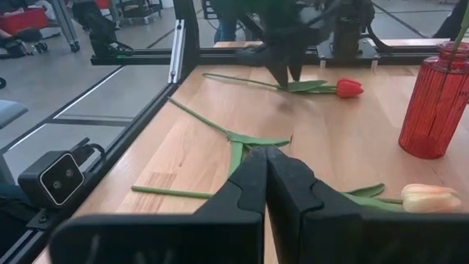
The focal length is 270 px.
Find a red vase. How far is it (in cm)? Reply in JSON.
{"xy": [445, 83], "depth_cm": 27.6}
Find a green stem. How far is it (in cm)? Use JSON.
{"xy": [207, 75], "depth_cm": 58.7}
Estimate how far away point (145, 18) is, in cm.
441.5
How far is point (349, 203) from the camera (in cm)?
6.2
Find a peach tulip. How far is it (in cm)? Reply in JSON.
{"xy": [427, 198], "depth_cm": 23.5}
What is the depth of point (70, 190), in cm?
28.7
